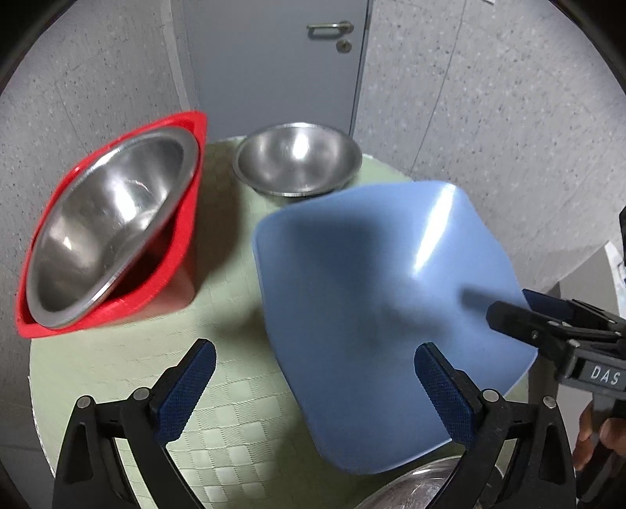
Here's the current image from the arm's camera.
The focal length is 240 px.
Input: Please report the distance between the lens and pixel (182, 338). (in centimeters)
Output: About 18.6 cm.
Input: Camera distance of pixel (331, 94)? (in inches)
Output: The camera is 28.6 in from pixel (331, 94).
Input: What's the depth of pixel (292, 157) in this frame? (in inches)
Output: Approximately 11.4 in.
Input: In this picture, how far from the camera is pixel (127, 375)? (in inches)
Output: Roughly 6.5 in from the viewpoint.
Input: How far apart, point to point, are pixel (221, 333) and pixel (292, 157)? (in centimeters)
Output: roughly 22.4 cm
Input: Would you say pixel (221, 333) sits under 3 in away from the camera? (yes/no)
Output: No.
